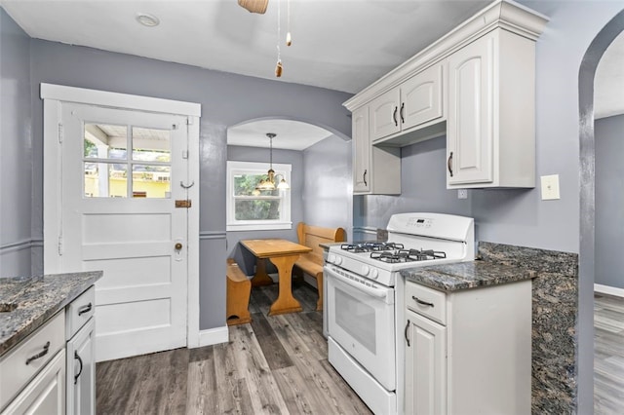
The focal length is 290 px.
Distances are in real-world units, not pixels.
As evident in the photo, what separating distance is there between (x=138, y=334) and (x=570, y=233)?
310cm

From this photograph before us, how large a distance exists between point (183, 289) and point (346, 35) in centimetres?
247

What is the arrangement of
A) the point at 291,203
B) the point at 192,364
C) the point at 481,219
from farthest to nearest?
the point at 291,203, the point at 192,364, the point at 481,219

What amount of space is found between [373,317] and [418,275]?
1.38 ft

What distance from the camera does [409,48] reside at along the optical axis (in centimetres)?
233

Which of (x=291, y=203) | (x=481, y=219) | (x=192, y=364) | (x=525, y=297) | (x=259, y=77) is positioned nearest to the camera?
(x=525, y=297)

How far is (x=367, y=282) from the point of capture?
1.82m

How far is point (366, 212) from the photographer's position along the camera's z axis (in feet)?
10.8

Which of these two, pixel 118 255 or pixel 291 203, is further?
pixel 291 203

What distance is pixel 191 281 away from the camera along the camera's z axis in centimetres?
263

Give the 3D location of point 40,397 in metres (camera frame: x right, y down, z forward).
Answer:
(-0.89, 0.63, 0.97)

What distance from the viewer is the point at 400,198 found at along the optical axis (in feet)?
9.12

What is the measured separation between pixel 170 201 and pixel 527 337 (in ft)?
8.88

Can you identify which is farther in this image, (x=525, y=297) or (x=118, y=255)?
(x=118, y=255)

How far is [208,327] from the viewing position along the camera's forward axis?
2.71 m

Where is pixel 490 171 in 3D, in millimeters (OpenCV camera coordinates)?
(951, -189, 1565)

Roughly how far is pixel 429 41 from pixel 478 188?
122 cm

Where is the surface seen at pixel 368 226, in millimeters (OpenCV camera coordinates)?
(619, 210, 3254)

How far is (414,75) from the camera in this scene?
206 cm

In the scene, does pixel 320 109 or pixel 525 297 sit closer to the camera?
pixel 525 297

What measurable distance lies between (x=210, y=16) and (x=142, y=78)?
95cm

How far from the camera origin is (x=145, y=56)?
2.48m

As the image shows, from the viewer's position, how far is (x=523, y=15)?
60.9 inches
